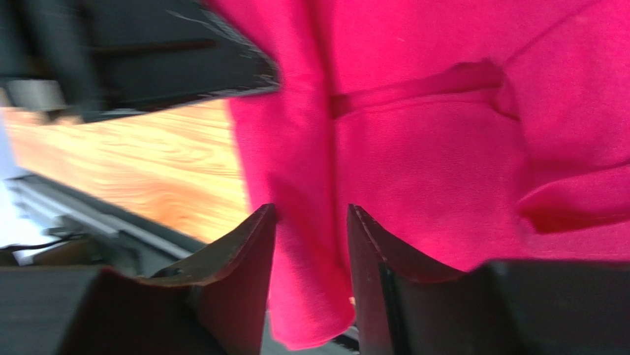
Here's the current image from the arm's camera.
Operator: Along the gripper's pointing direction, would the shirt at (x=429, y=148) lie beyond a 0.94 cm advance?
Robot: Yep
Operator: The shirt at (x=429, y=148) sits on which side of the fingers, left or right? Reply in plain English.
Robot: Relative to the gripper, the shirt at (x=429, y=148) is on the right.
